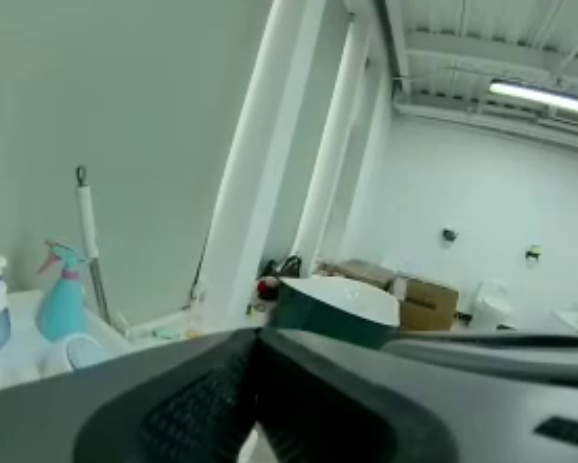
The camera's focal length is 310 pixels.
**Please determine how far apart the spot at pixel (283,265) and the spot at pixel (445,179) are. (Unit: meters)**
The distance is about 2.756 m.

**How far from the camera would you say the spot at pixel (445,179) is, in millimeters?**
About 3737 mm.

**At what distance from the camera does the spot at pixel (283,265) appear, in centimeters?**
Roughly 200.9 cm from the viewpoint.

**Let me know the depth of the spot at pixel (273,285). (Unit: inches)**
Approximately 71.2 in.

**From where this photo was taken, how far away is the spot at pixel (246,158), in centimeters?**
The spot at pixel (246,158) sits about 131.6 cm away.

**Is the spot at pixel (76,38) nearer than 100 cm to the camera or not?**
Yes.

